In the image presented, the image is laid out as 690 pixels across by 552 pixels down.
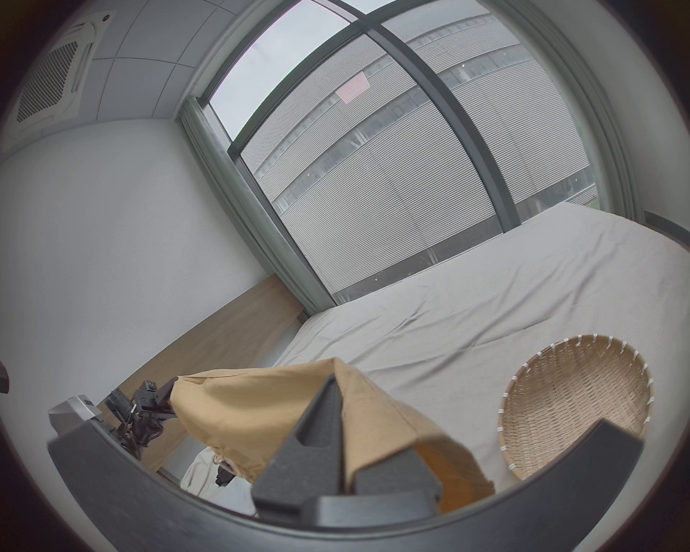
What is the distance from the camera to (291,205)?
138.1 centimetres

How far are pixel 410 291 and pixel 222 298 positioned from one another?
120.1cm

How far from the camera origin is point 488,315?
1.570ft

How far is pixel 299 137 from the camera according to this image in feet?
3.700

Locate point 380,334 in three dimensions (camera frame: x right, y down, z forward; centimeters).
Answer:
(15.4, 24.3, 76.2)

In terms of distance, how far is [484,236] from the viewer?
0.971 meters

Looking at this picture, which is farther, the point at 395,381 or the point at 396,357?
the point at 396,357

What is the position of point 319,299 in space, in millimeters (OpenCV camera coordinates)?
(-199, 180, 1470)

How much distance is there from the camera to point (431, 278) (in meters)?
0.934

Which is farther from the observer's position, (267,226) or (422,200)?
(267,226)

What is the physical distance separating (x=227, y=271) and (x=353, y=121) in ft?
4.437

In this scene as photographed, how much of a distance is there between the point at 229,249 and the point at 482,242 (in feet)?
5.945

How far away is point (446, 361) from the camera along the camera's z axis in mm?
445

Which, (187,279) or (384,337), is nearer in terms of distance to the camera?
(384,337)

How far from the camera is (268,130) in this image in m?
1.177

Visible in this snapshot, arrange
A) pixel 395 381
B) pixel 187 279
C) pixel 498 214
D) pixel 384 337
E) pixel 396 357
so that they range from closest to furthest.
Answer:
1. pixel 395 381
2. pixel 396 357
3. pixel 384 337
4. pixel 498 214
5. pixel 187 279

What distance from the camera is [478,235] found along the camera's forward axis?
0.984 m

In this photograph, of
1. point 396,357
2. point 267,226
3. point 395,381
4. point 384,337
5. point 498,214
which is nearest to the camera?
point 395,381

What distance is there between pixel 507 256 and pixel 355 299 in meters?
0.960

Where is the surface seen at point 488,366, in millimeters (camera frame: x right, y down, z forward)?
(343, 213, 346)

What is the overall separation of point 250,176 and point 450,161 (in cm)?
153.6

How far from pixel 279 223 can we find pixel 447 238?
1.253 m

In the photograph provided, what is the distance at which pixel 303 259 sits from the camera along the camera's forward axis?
1.462m
